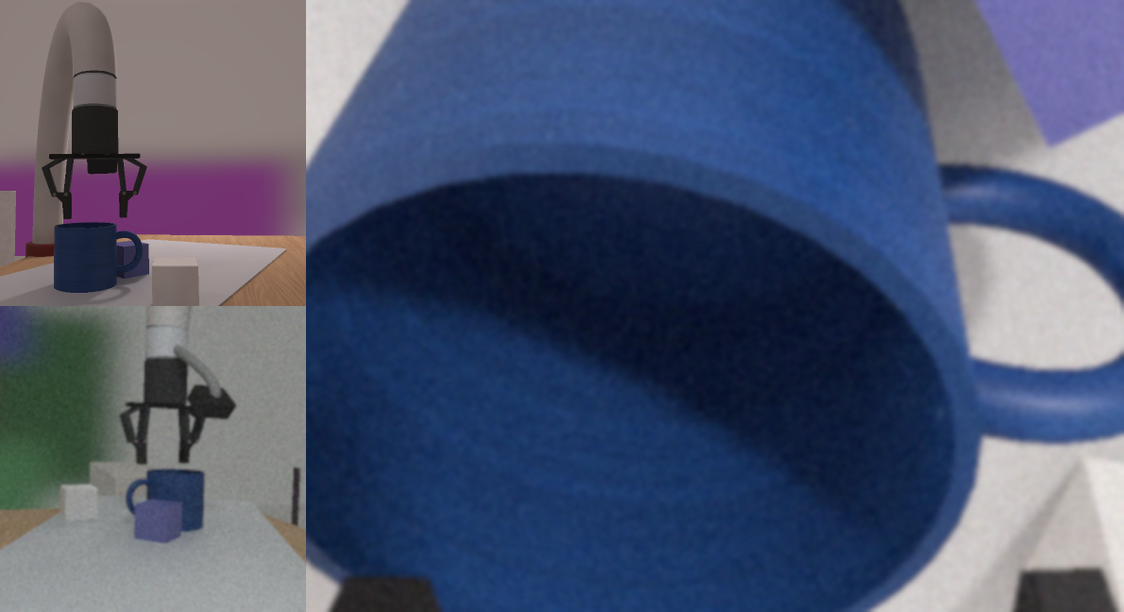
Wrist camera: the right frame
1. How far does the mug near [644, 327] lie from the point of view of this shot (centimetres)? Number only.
20.7
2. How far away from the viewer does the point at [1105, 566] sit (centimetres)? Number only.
21.9
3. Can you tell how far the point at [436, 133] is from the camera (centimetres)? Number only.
10.6
